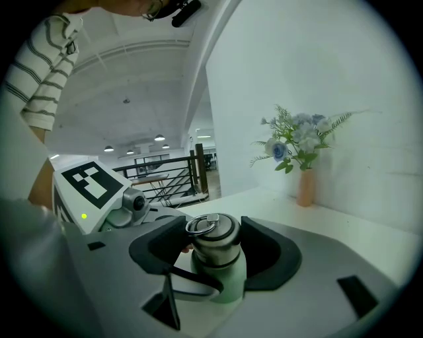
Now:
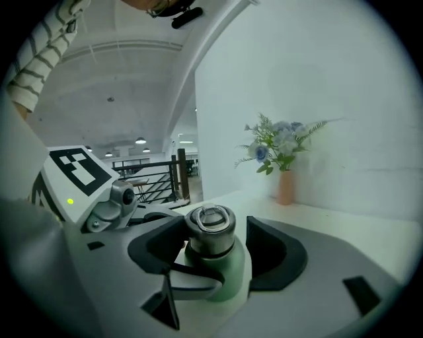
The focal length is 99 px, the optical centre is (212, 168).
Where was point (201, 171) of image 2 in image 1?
[219, 167]
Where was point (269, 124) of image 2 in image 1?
[288, 117]
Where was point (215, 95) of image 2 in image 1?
[229, 88]
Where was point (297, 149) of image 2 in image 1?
[319, 146]
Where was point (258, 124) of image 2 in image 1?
[276, 117]
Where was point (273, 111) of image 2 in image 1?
[292, 101]
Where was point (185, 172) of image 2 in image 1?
[203, 167]
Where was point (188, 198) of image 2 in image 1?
[206, 192]
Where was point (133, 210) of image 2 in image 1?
[145, 214]
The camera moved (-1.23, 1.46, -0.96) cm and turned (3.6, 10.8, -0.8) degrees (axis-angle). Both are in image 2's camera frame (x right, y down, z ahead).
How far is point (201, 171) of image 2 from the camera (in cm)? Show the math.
Same point in image 1: (219, 167)
Lens distortion: small
Without the rotation = (219, 167) rotated by (-3.6, -10.8, 0.8) degrees = (200, 173)
Parallax in y = 173 - 171 = 2 px, too small to triangulate
Depth: about 106.4 cm
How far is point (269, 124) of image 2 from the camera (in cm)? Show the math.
Same point in image 1: (288, 117)
Lens distortion: too large to triangulate
Depth: about 27.6 cm
